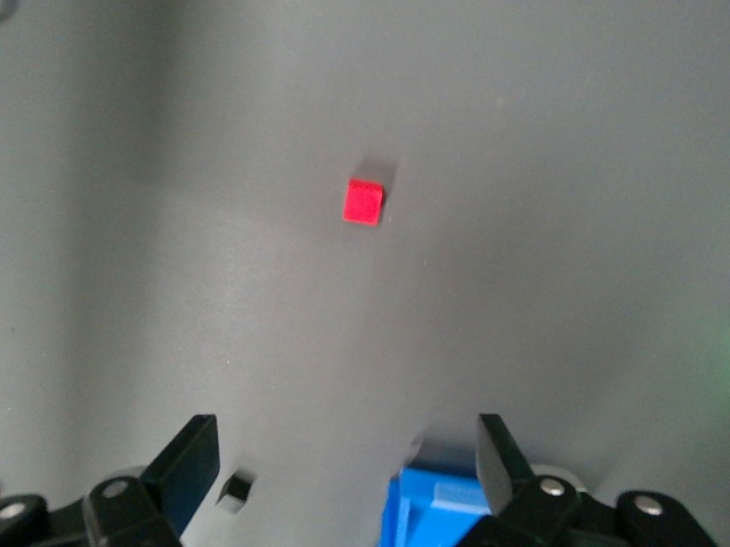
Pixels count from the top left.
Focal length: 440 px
Q: Which of these is closer to the viewer: the surface at (80, 451) or the surface at (295, 143)? Reply in plain English.
A: The surface at (295, 143) is closer.
Q: Which of these is closer to the viewer: the surface at (112, 528) or the surface at (621, 106)? Reply in plain English.
A: The surface at (112, 528) is closer.
Q: Where along the depth axis is the surface at (441, 35), counting from the camera? A rough figure will do. Reply in plain English.
A: The surface at (441, 35) sits about 419mm away.
Q: I want to know how far the surface at (477, 127) is from the camera. A rough figure will do. Reply in plain English.
A: Its depth is about 454mm.
Q: The surface at (346, 86) is how far from the camera? A rough figure will do. Reply in plain English.
A: I'd say 439mm.
Q: How far off is the surface at (80, 451) from the surface at (477, 127)? A rough figure will do. Reply in plain English.
A: Approximately 715mm.
